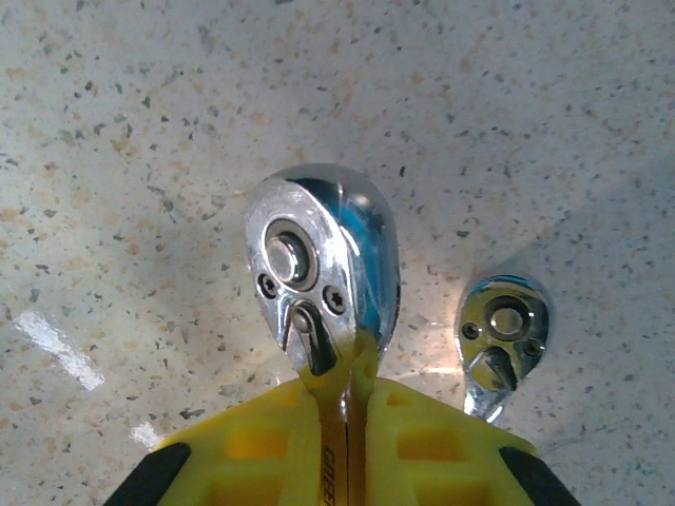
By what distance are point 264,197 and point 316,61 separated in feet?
0.180

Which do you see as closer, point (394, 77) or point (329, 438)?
point (329, 438)

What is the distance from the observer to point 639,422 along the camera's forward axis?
15.8 cm

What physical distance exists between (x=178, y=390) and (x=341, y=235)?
73 millimetres

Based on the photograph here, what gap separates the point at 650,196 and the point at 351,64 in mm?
121

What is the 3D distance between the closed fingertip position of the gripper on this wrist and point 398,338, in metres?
0.041

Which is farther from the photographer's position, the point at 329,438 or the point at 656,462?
the point at 656,462

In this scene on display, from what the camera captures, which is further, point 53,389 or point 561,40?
point 561,40

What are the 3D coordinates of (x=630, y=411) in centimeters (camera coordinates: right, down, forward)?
(11.3, 6.1, 15.6)

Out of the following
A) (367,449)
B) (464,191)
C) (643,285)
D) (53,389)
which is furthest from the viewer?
(643,285)

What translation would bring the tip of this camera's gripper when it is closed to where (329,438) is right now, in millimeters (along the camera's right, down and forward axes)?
(-3, 1, -16)

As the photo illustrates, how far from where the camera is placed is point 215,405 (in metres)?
0.116

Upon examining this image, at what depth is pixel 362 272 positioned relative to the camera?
0.241ft

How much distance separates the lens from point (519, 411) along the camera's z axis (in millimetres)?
143

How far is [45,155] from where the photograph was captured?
0.101 meters

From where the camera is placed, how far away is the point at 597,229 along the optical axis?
14.5 centimetres

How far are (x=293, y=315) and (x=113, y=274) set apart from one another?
0.187 feet

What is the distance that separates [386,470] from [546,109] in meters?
0.128

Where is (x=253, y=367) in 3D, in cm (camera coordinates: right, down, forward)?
(-2.4, 3.3, 11.8)

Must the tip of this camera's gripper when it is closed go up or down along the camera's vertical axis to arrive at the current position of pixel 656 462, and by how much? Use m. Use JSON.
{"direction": "down", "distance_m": 0.049}

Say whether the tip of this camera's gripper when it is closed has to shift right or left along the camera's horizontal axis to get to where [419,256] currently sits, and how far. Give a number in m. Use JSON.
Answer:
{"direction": "right", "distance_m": 0.024}

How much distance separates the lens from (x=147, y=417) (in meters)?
0.112

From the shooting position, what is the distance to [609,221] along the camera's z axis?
14.6 centimetres

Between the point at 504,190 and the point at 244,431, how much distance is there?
0.109 meters

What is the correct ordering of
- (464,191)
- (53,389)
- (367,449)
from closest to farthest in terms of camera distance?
(367,449) < (53,389) < (464,191)

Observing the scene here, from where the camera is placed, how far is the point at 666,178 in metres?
0.151

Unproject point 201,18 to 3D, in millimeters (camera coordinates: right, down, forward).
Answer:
(-36, -62, 108)
